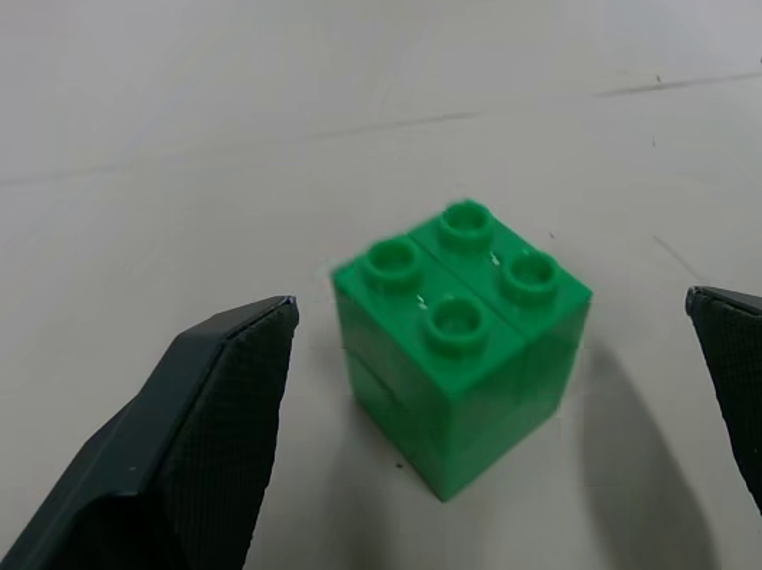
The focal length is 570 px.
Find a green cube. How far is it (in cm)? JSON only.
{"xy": [463, 319], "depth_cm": 9.3}
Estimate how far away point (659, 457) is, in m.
0.111
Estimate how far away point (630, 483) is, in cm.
10.7
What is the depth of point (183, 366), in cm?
6.8
